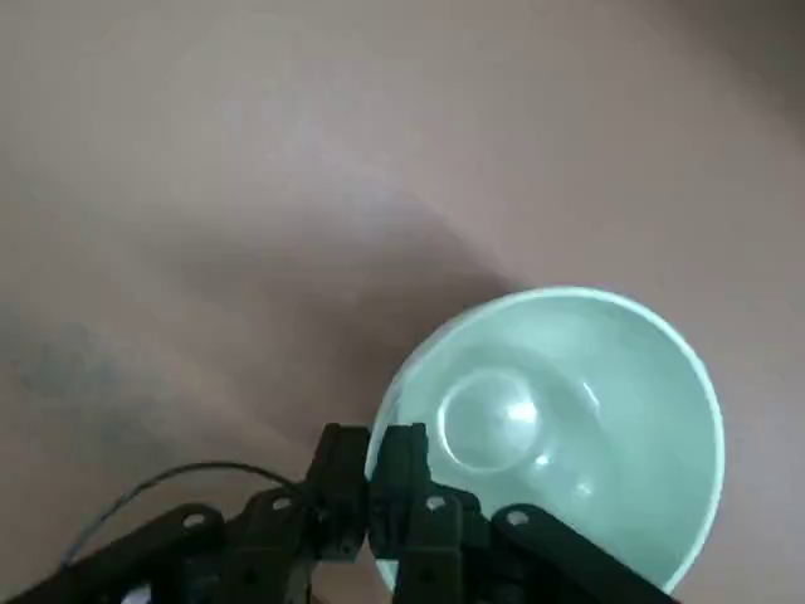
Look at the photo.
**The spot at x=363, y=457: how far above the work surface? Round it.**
4 inches

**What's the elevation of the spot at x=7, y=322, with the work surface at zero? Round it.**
0 inches

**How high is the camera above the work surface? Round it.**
9 inches

